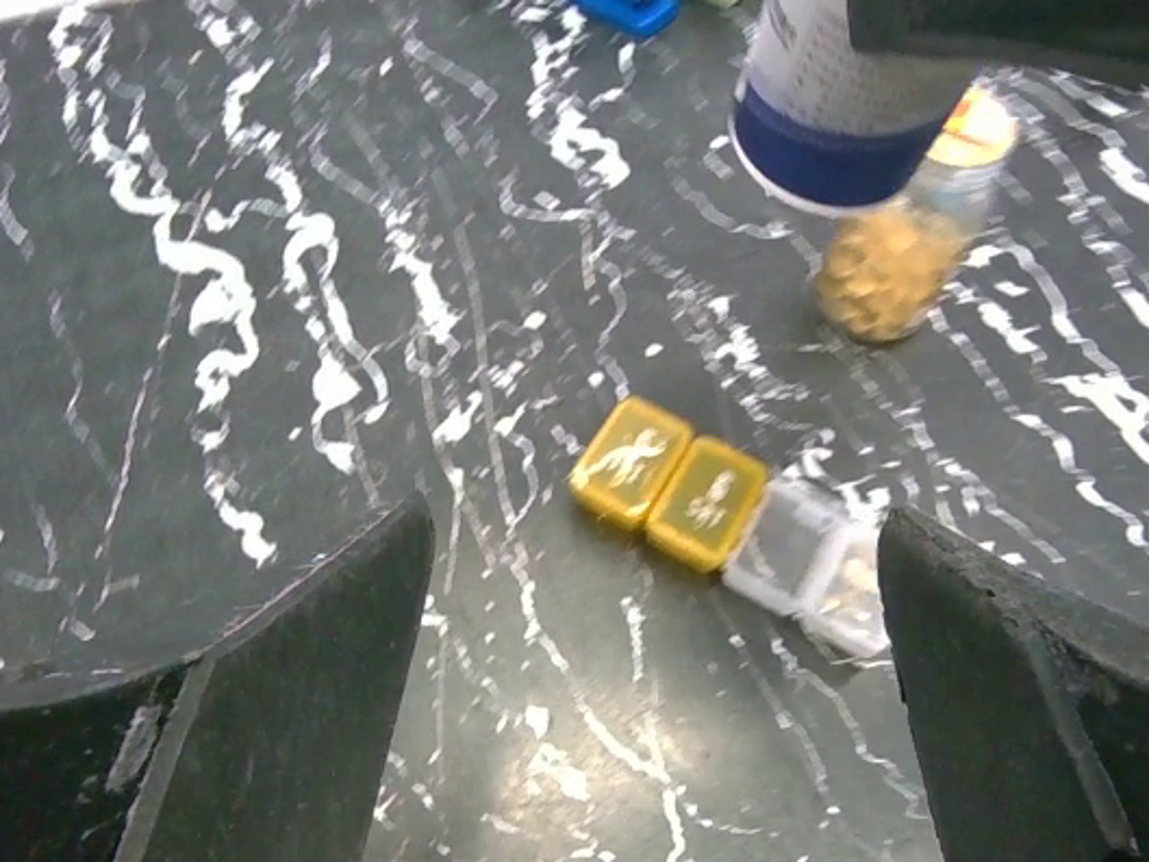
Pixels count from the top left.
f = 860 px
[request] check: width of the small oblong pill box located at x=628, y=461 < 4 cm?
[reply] yep
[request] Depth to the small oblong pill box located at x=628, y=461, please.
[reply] roughly 28.6 cm
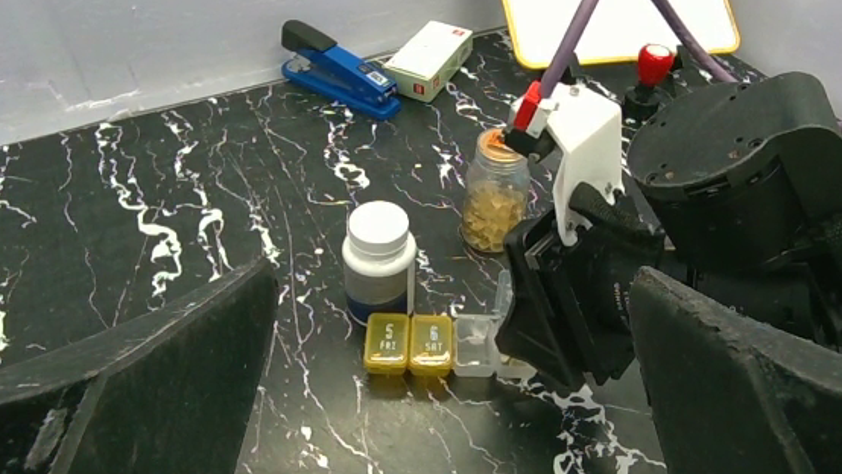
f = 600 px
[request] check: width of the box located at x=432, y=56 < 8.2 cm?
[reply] yep
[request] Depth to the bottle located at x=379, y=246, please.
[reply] roughly 37.5 cm
